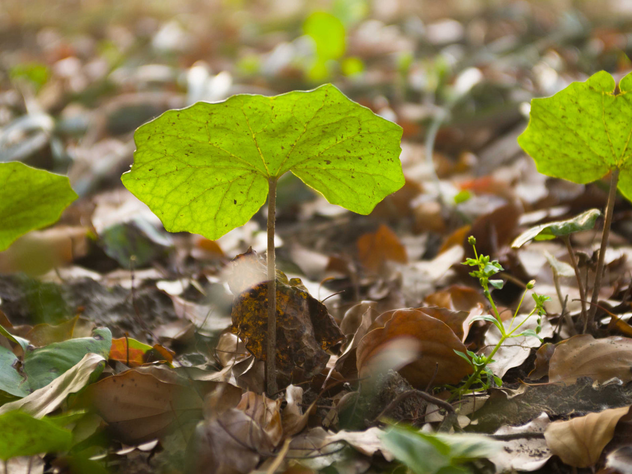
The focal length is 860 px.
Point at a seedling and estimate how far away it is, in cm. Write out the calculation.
Position in the image: (253, 157)
Edges: (126, 184), (399, 145)
Apparent size = √((399 − 126)² + (184 − 145)²) = 276 px
True size ≈ 7.9 cm
Depth = focal length × true size / apparent size = 860 × 7.9 / 276 = 24.6 cm
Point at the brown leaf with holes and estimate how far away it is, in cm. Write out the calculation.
Position in the image: (292, 328)
Edges: (239, 294), (328, 359)
Apparent size = √((328 − 239)² + (359 − 294)²) = 110 px
True size ≈ 3.4 cm
Depth = focal length × true size / apparent size = 860 × 3.4 / 110 = 26.6 cm
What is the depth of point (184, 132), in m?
0.239
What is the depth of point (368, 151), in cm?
24.4
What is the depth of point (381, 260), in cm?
34.8
